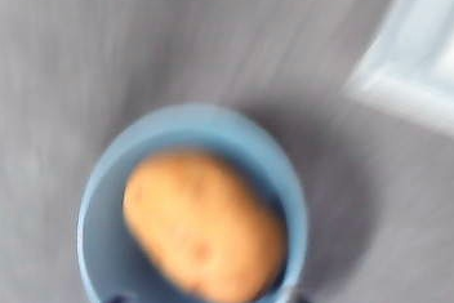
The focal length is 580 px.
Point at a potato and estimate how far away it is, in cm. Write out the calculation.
Pixel: (208, 232)
Edges: (140, 163), (266, 289)
Size in pixels = √((266 - 140)² + (289 - 163)²) = 178 px
Physical size ≈ 9.1 cm
Depth = focal length · physical size / size in pixels = 580 · 9.1 / 178 = 29.7 cm
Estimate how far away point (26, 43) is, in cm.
40.4
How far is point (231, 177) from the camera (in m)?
0.285
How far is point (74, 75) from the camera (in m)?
0.383
